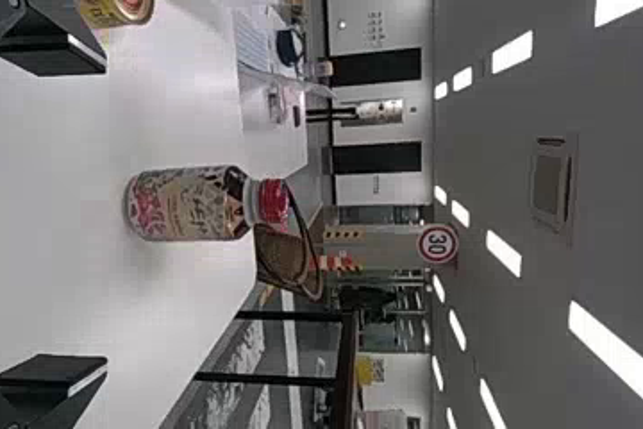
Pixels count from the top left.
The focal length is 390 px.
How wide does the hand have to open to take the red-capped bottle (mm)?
60
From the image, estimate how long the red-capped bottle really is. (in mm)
134
